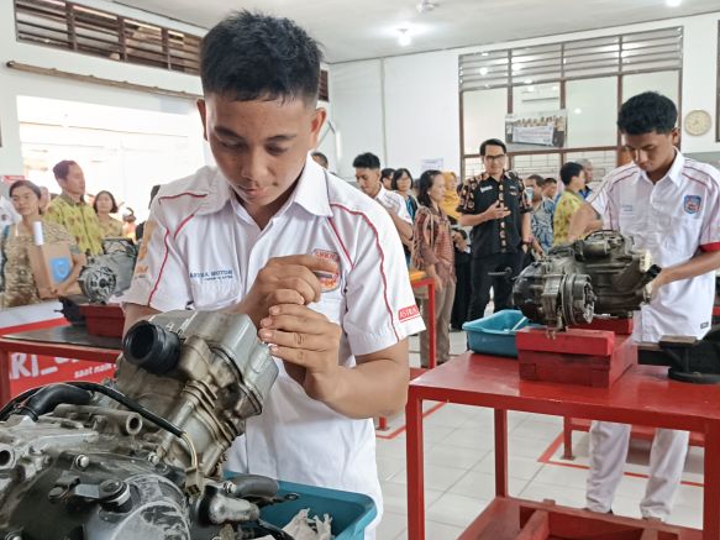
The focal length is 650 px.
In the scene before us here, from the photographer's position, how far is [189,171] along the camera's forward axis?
9275mm

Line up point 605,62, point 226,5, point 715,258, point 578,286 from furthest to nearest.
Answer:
1. point 605,62
2. point 226,5
3. point 715,258
4. point 578,286

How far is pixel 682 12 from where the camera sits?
29.1 ft

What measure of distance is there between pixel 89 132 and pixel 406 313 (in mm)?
8229

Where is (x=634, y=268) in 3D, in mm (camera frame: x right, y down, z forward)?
(879, -5, 2085)

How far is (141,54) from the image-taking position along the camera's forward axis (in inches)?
319

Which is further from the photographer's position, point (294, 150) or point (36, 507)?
point (294, 150)

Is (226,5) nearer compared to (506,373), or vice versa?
(506,373)

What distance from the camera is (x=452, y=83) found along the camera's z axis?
1055 cm

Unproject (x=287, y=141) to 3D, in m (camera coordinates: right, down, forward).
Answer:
(-0.11, -0.20, 1.00)

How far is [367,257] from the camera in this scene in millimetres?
1133

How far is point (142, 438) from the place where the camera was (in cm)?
69

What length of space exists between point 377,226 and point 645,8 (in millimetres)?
9093

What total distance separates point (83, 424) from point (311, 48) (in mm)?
647

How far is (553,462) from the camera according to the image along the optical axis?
3.37 m

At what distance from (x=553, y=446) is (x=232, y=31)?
3.18 metres

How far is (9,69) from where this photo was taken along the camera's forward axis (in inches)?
254

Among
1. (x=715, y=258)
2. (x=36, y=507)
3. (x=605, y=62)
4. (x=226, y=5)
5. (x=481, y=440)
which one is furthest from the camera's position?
(x=605, y=62)

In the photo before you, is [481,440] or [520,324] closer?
[520,324]

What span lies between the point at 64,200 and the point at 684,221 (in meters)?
4.16

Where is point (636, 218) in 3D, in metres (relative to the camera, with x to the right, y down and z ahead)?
(1.16, -0.22, 2.73)

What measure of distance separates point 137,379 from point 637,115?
2288 millimetres

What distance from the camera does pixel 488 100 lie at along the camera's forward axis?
1039 centimetres
